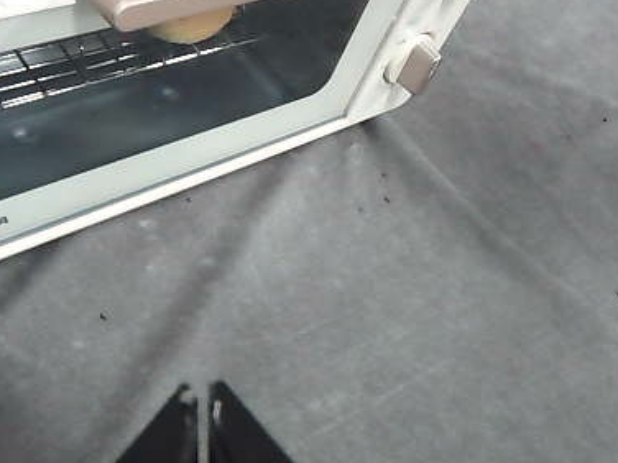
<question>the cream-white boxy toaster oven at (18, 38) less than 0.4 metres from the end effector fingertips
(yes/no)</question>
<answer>yes</answer>
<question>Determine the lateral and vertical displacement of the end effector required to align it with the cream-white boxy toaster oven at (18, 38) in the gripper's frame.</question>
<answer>0.068 metres to the left / 0.041 metres up</answer>
